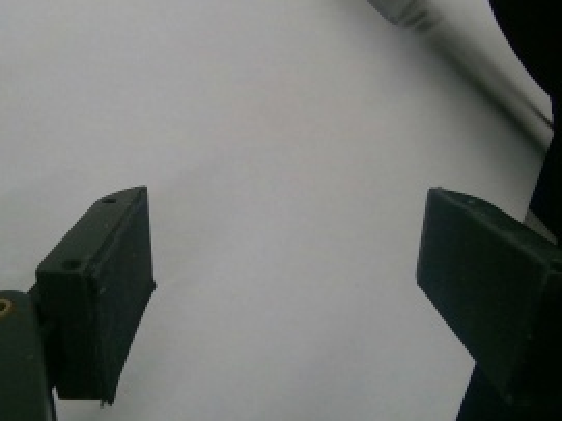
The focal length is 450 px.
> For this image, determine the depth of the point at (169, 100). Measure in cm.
Maybe 19.9 centimetres.
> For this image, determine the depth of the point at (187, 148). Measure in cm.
Around 19.2 centimetres.
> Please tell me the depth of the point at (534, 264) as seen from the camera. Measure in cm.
It's about 7.7 centimetres away.
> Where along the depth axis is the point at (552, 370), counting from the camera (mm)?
Maybe 79 millimetres.
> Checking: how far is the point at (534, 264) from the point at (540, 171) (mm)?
Somewhere around 340 millimetres.
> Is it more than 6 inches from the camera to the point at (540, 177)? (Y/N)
Y
